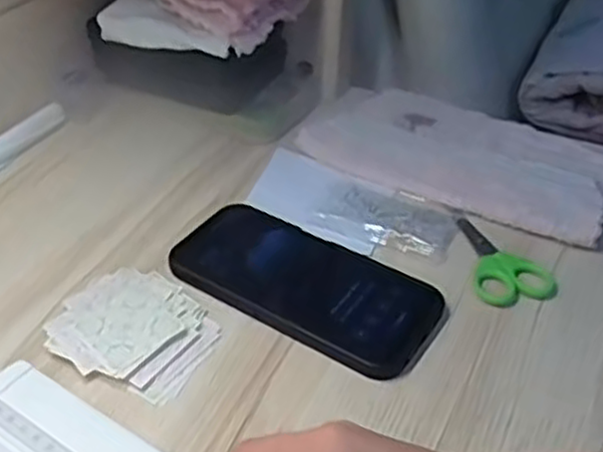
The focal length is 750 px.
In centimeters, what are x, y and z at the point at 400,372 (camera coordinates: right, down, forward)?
(5.5, 8.1, 41.8)

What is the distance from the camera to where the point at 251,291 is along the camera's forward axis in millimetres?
456

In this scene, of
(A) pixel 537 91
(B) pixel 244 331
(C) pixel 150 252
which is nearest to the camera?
(B) pixel 244 331

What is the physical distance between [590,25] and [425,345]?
2.406 feet

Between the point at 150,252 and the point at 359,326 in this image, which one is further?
the point at 150,252

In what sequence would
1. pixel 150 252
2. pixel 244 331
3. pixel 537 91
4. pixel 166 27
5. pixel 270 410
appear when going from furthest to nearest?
pixel 537 91 → pixel 166 27 → pixel 150 252 → pixel 244 331 → pixel 270 410

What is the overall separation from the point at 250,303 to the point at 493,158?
245mm

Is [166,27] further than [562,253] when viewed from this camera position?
Yes

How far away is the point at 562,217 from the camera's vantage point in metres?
0.521

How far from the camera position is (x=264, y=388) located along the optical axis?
0.410 metres

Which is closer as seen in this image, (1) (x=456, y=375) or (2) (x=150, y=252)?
(1) (x=456, y=375)

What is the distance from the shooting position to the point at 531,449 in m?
0.390

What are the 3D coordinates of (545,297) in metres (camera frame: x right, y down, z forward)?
(0.153, 0.045, 0.477)

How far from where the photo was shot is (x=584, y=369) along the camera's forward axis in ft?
1.436

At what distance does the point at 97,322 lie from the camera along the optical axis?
43.2 centimetres

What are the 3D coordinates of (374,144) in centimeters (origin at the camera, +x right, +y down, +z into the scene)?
(5.8, -6.5, 59.9)

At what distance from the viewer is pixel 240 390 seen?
1.344 feet

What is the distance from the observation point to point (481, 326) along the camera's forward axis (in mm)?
447

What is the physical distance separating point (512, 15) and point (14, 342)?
89.4 cm

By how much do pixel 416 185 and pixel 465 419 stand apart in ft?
0.699

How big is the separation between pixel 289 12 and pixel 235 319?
0.271 m

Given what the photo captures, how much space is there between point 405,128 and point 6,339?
1.167 feet

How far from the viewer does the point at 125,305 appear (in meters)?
0.441
